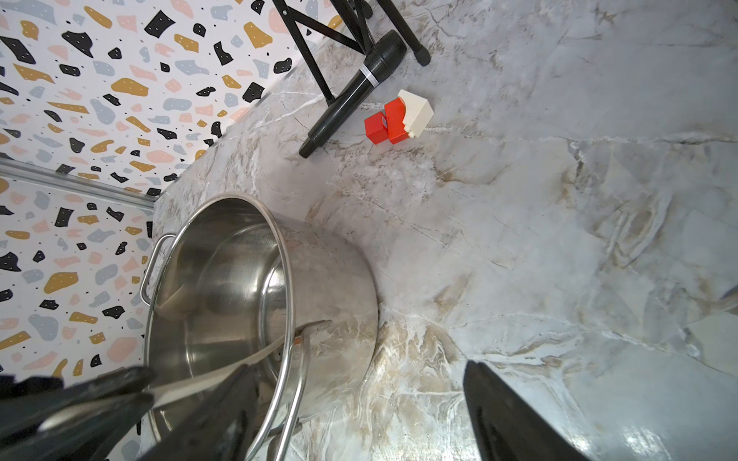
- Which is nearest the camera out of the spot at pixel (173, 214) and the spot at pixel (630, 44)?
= spot at pixel (630, 44)
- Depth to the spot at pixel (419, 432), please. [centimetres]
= 29.7
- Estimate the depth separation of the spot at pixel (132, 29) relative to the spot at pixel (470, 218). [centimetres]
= 16.1
